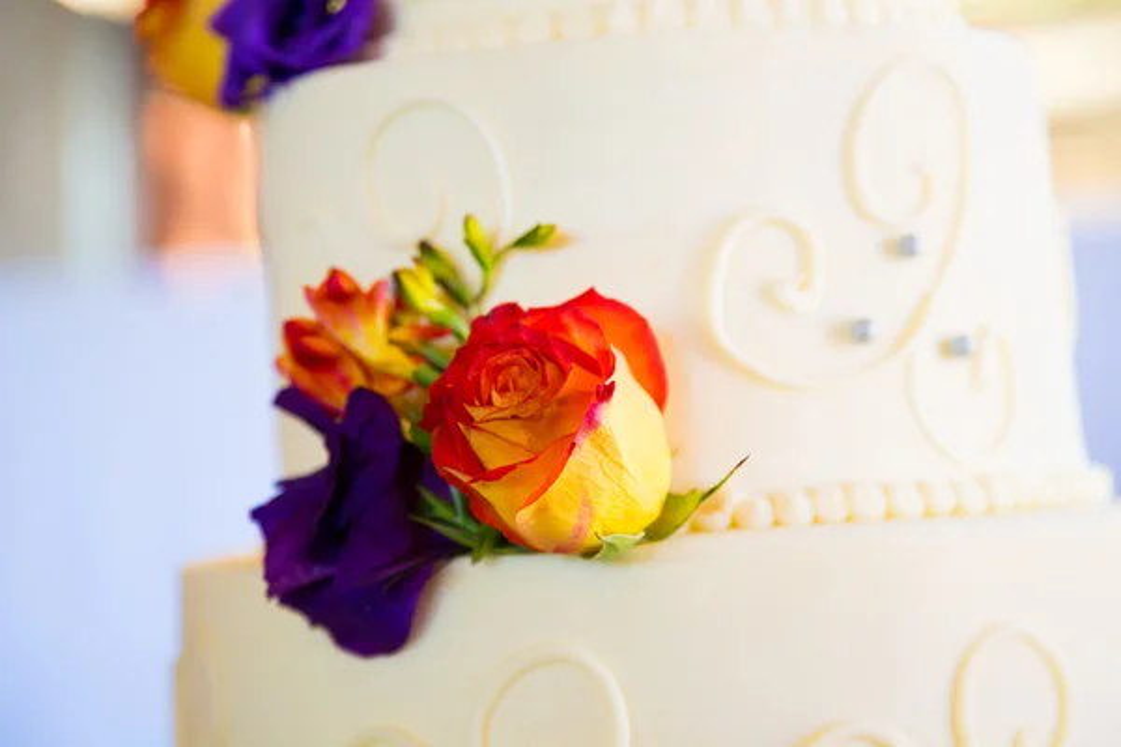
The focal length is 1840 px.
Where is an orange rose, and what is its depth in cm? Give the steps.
Location: (555, 422)
Edge pixels: (539, 309), (574, 551)
Apparent size = sqrt((574 - 539)^2 + (551 - 309)^2) = 245 px
Physical size: about 5.3 cm
Distance from the camera = focal length * physical size / apparent size = 1840 * 5.3 / 245 = 39.8 cm
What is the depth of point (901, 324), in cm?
44.5
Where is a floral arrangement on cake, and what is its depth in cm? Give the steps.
Location: (462, 437)
Edge pixels: (260, 527), (656, 348)
Apparent size = sqrt((656 - 260)^2 + (527 - 348)^2) = 435 px
Physical size: about 10.0 cm
Distance from the camera = focal length * physical size / apparent size = 1840 * 10.0 / 435 = 42.3 cm
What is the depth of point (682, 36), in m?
0.45
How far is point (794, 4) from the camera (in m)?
0.46
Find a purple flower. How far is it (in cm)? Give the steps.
Location: (354, 527)
Edge pixels: (352, 393), (357, 654)
Apparent size = sqrt((357 - 352)^2 + (654 - 393)^2) = 261 px
Physical size: about 6.1 cm
Distance from the camera = focal length * physical size / apparent size = 1840 * 6.1 / 261 = 43.0 cm
